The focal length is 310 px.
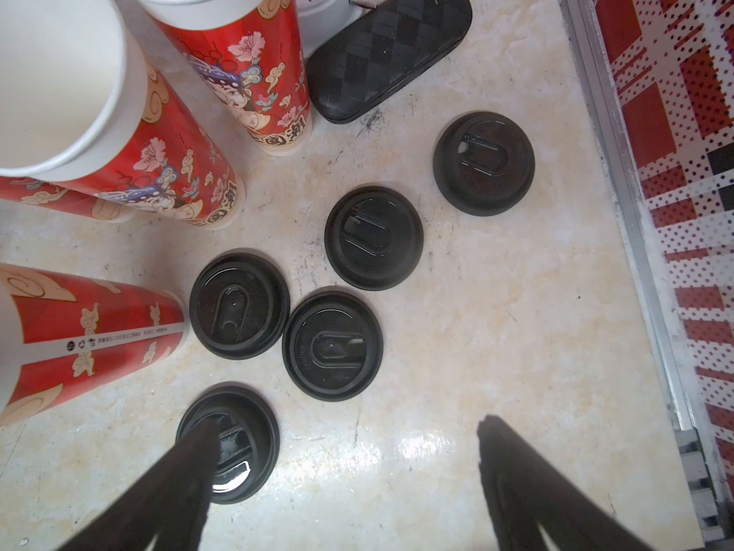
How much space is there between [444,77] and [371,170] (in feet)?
0.365

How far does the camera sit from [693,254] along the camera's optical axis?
0.319 metres

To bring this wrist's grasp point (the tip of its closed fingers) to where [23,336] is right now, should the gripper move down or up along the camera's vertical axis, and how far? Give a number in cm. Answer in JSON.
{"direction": "up", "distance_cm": 2.5}

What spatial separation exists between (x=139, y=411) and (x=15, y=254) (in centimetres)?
18.7

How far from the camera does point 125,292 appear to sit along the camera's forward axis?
203mm

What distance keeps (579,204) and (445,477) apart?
0.849 feet

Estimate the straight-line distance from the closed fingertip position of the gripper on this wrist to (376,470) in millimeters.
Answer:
208

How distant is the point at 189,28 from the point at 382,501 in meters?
0.332

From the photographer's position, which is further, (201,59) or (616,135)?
(616,135)

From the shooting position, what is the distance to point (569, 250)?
11.57 inches

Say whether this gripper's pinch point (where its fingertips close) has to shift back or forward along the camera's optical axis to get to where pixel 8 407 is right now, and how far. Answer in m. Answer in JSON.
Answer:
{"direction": "forward", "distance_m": 0.025}

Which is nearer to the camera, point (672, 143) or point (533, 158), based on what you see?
point (533, 158)

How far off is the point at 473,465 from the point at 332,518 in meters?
0.129

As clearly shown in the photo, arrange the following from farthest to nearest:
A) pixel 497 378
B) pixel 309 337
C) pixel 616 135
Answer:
pixel 616 135 → pixel 497 378 → pixel 309 337

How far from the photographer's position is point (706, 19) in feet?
0.895

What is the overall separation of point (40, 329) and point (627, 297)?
0.415 metres

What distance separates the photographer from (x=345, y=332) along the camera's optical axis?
0.860 feet

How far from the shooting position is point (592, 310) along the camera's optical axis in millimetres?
290

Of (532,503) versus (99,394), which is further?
(99,394)

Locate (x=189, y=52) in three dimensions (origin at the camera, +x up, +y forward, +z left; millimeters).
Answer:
(109, 153, 93)

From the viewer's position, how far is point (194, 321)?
10.08 inches

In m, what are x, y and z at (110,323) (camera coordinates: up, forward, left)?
(-0.027, 0.176, 0.156)

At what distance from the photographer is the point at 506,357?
284 mm

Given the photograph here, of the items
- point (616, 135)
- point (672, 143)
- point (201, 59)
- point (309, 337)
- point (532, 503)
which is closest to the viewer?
point (532, 503)

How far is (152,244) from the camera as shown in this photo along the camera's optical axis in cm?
27.8

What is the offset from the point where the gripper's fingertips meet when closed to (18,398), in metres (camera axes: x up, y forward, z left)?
(-0.001, 0.028, 0.146)

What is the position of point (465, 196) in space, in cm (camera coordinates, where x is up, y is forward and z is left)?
(6.5, 28.0, -8.6)
